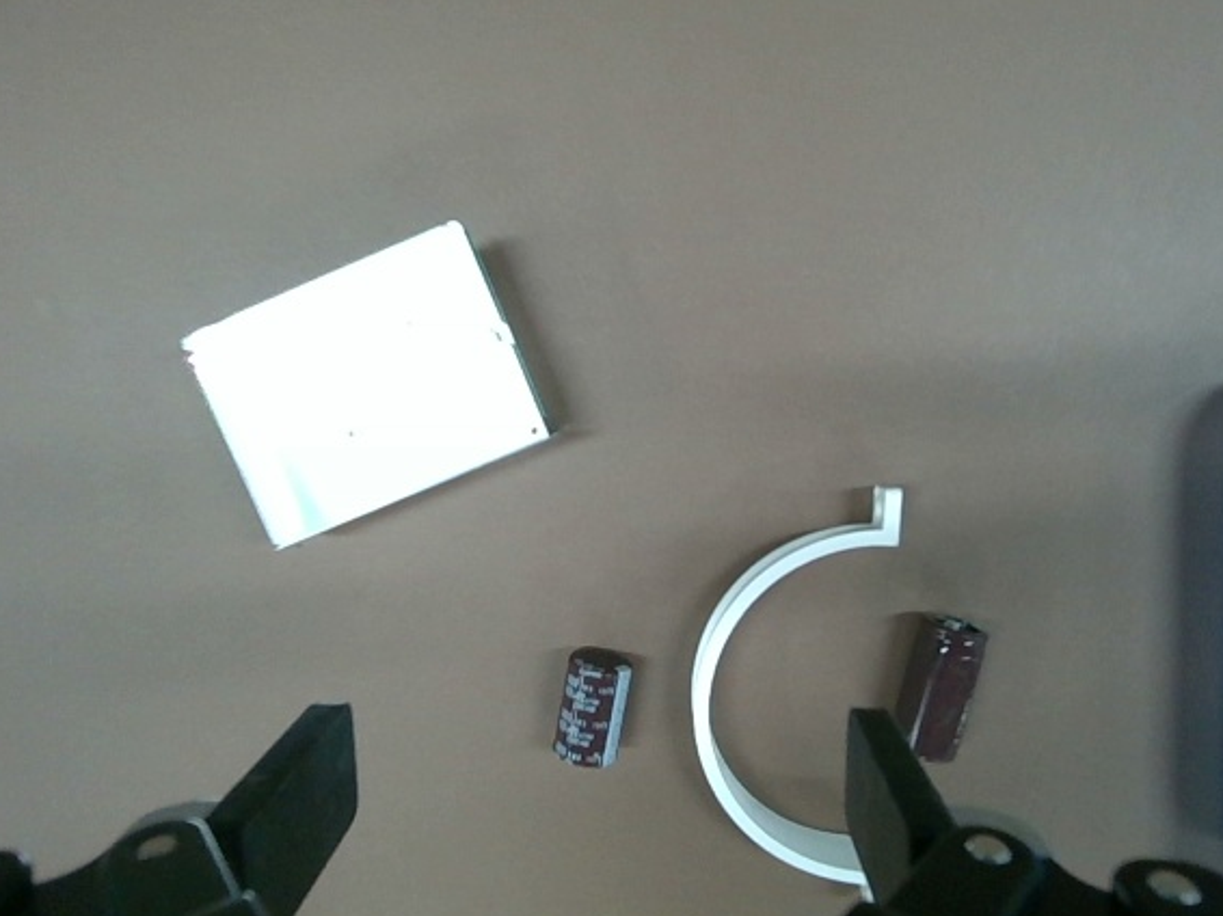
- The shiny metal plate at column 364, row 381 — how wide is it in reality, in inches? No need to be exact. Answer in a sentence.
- The physical width of the shiny metal plate at column 364, row 381 comes out to 5 inches.
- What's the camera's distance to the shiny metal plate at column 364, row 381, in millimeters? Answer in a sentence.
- From the lens, the shiny metal plate at column 364, row 381 is about 354 millimeters away.
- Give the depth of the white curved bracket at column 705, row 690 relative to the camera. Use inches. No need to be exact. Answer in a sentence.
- The distance between the lens and the white curved bracket at column 705, row 690 is 15 inches.
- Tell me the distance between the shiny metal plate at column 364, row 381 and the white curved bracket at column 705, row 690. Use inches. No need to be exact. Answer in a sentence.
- The distance separating the shiny metal plate at column 364, row 381 and the white curved bracket at column 705, row 690 is roughly 8 inches.
